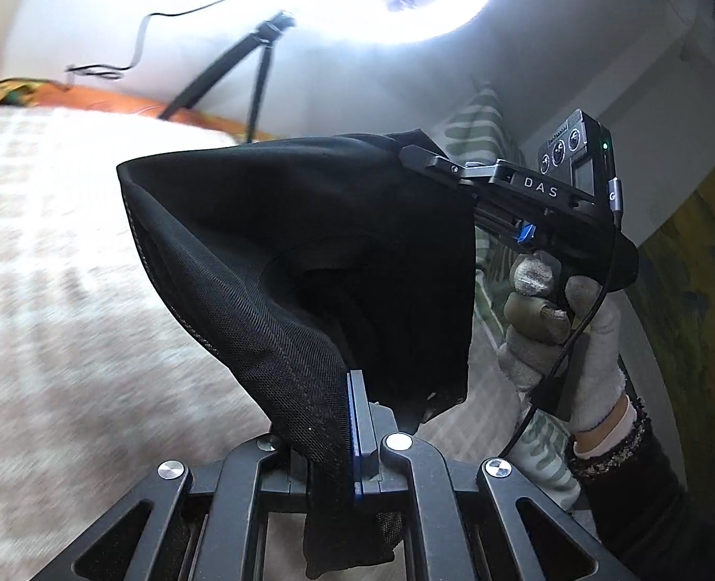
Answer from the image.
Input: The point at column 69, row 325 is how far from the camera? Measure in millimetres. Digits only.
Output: 127
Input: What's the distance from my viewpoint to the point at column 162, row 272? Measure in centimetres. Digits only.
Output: 9.1
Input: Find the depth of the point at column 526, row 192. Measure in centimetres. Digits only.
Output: 12.7
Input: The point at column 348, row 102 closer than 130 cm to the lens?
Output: Yes.
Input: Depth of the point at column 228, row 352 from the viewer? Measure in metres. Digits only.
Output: 0.089
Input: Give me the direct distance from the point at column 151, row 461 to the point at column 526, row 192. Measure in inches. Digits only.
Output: 8.9
